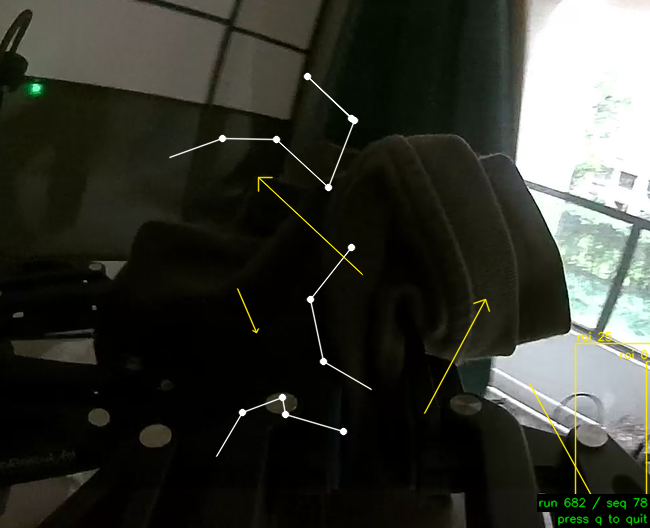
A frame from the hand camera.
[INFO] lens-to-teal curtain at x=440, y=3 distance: 19.7 inches.
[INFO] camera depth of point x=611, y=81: 59.1 inches.
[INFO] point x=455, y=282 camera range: 3.7 inches.
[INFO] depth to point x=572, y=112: 66.3 inches.
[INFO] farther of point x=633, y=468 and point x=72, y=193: Point x=72, y=193.
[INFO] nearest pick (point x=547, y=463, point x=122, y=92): Point x=547, y=463.
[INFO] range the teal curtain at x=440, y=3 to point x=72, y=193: 23.1 inches.
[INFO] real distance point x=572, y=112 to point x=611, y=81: 11.1 inches.
